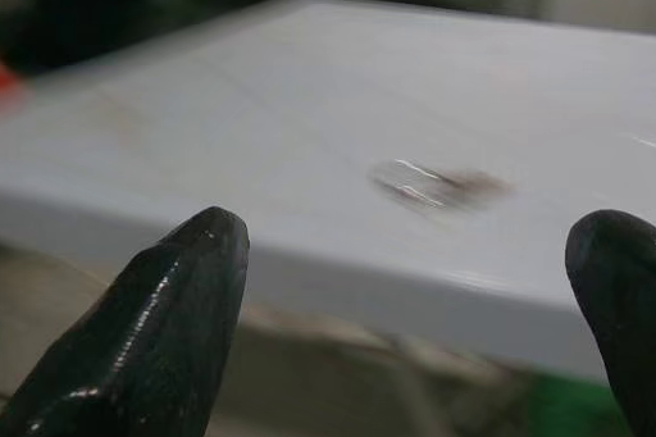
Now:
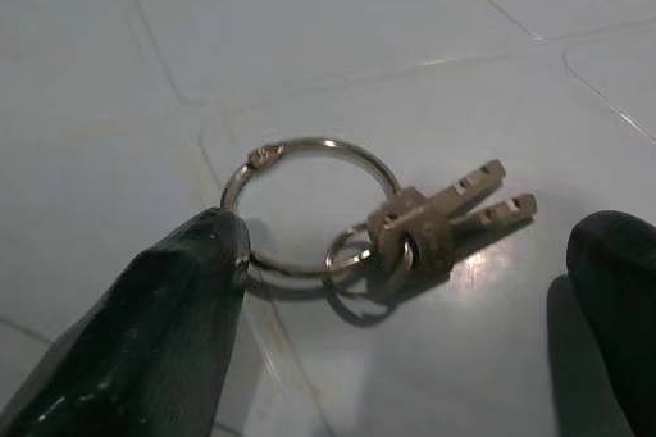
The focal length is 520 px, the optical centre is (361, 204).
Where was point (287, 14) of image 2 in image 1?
[353, 127]
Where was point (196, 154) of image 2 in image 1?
[337, 162]
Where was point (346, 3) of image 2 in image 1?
[378, 123]
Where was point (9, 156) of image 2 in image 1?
[263, 166]
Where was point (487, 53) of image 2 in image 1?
[443, 135]
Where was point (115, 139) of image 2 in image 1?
[302, 160]
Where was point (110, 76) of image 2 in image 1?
[288, 146]
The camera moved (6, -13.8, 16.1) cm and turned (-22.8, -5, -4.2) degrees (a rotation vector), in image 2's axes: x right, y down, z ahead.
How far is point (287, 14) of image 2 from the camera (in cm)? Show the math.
Same point in image 1: (353, 127)
Lens distortion: small
Without the rotation = (353, 127) rotated by (22.8, 5, 4.2) degrees = (416, -110)
Parallax in x = 416 - 287 = 129 px
Pixels from centre = 416 - 361 = 55 px
Depth = (focal length * move right - pixels from centre * move ahead) / parallax = (520 * 6 - 55 * 16.1) / 129 = (3120 - 885.5) / 129 = 2234.5 / 129 = 17.3 cm
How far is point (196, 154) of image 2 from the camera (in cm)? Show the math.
Same point in image 1: (337, 162)
Lens distortion: small
Without the rotation = (337, 162) rotated by (22.8, 5, 4.2) degrees = (395, -66)
Parallax in y = -66 - 154 = -220 px
Pixels from centre = -66 - 204 = -270 px
Depth = (focal length * move down - pixels from centre * move ahead) / parallax = (520 * (-13.8) - (-270) * 16.1) / (-220) = (-7176 - (-4347)) / (-220) = -2829 / (-220) = 12.9 cm
